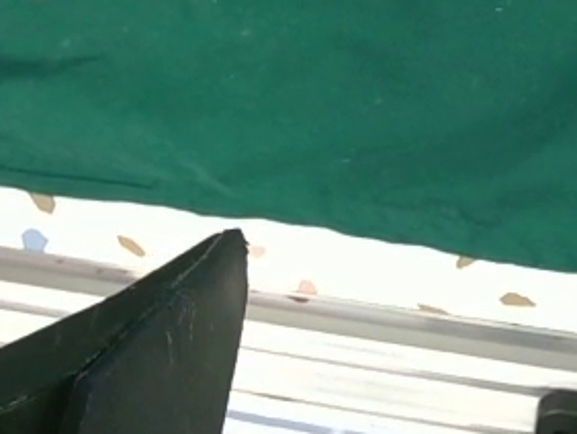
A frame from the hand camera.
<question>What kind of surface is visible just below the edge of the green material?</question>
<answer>It is a white surface scattered with irregular coloured patches.</answer>
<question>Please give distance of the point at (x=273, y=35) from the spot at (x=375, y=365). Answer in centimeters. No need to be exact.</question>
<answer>15 cm</answer>
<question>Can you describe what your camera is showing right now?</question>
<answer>A green cloth covers the top of the view, lying over a white surface with brown, pink and blue patches, with a black gripper finger reaching in from the lower left and pale, streaky bands along the bottom.</answer>
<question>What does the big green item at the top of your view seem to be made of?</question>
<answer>Fabric</answer>
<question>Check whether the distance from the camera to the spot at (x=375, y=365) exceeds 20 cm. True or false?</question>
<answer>true</answer>
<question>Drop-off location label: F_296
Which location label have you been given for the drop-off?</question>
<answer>The drop-off location label is F_296.</answer>
